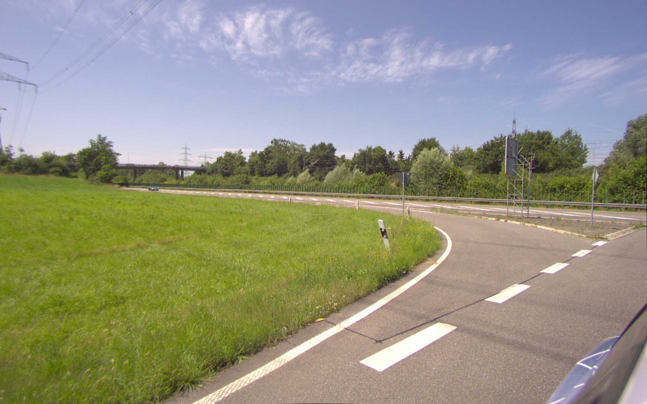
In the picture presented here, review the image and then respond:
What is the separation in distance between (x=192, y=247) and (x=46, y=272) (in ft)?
12.4

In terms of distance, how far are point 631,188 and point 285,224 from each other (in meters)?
36.2

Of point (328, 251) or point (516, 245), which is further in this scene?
point (516, 245)

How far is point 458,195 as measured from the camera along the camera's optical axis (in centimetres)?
4287

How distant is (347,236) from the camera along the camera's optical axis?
12713mm

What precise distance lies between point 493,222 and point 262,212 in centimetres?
1502

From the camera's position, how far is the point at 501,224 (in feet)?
59.0

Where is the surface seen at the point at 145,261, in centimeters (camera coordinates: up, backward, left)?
(-156, -865, 448)

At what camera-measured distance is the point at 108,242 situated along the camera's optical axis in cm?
1051

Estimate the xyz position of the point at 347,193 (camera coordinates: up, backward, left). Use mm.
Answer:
(711, -55700, -4685)

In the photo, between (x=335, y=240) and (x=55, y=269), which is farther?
(x=335, y=240)

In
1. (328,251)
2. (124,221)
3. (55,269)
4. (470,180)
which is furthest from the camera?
(470,180)

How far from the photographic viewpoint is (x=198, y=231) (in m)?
14.0

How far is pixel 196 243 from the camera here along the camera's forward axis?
1176 cm

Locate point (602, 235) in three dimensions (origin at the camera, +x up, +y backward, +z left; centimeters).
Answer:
(-140, -1297, -1098)

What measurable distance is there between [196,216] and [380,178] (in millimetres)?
38409

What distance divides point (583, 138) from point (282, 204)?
217 ft

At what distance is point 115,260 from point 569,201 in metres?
40.4

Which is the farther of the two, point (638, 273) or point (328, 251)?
point (328, 251)

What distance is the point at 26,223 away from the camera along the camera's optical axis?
1506 cm

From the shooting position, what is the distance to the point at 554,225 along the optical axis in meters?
17.0

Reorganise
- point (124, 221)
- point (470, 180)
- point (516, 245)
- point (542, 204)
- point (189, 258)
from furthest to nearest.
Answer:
1. point (470, 180)
2. point (542, 204)
3. point (124, 221)
4. point (516, 245)
5. point (189, 258)

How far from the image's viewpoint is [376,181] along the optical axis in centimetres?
5538
